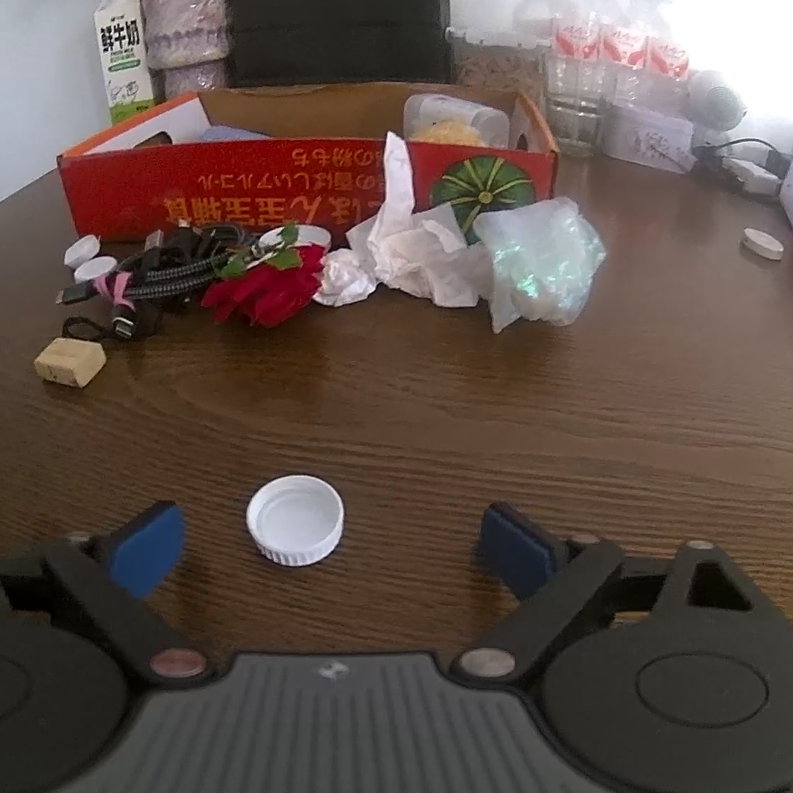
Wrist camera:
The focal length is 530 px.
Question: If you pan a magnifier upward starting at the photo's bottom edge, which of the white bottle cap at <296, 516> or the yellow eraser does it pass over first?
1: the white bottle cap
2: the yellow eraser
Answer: 1: the white bottle cap

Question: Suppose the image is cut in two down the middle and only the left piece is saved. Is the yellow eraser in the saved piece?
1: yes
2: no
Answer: 1: yes

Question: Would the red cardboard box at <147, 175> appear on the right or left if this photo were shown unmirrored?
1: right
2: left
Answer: 2: left

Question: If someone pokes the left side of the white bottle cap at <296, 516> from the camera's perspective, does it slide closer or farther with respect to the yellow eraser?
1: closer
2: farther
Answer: 2: farther

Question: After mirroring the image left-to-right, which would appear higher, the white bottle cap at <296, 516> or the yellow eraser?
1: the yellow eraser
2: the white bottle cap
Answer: 1: the yellow eraser

